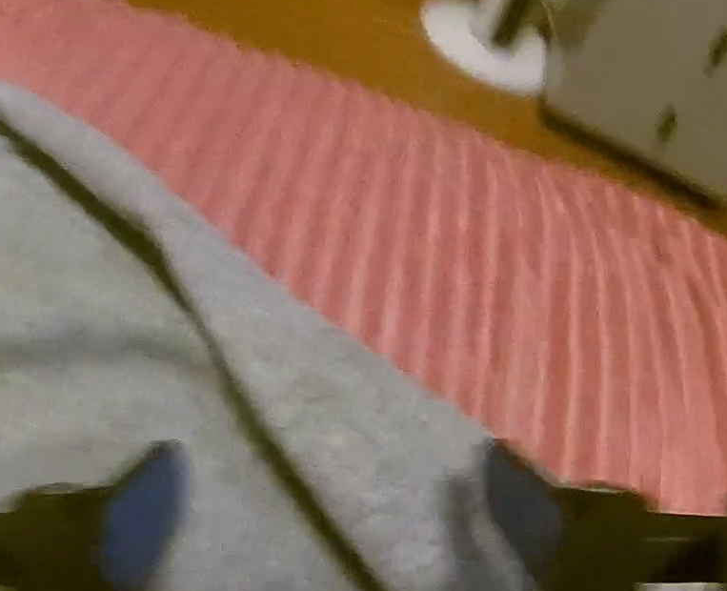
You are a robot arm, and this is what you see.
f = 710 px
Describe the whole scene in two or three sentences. A gripper with two dark fingers that have bluish pads reaches in from the bottom of a blurry view. Below it are a pale grey fabric with a dark line running across it and a pink ribbed fabric. At the top are a brown surface, a round white object and part of a greyish boxy object.
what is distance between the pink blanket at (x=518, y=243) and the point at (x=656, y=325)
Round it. around 0.07 meters
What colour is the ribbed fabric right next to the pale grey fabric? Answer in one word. Pink
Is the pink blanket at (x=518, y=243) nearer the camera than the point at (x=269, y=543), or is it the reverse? the point at (x=269, y=543)
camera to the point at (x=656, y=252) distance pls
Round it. around 0.30 meters
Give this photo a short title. Gripper Above Layered Fabrics
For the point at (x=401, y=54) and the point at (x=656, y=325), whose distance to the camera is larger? the point at (x=401, y=54)
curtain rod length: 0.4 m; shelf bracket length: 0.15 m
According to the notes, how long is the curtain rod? The curtain rod is 0.4 m long.
